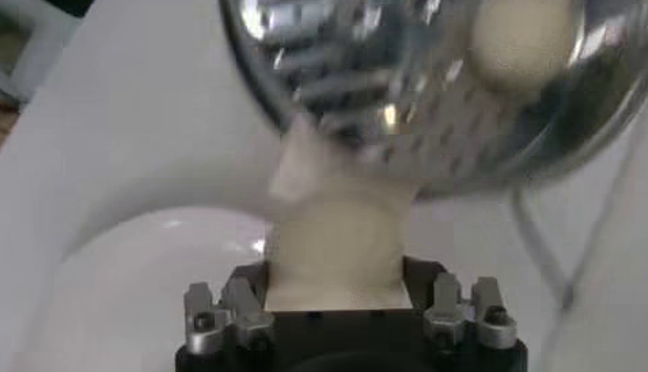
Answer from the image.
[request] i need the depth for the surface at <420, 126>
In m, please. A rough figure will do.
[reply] 0.33 metres
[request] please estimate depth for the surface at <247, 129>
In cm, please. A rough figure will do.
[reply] 45 centimetres
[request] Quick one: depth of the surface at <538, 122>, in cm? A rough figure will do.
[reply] 35 centimetres
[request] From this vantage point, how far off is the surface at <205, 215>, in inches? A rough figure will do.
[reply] 16 inches
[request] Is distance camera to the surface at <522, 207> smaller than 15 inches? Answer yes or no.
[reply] no
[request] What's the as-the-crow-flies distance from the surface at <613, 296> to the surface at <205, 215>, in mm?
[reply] 453 millimetres
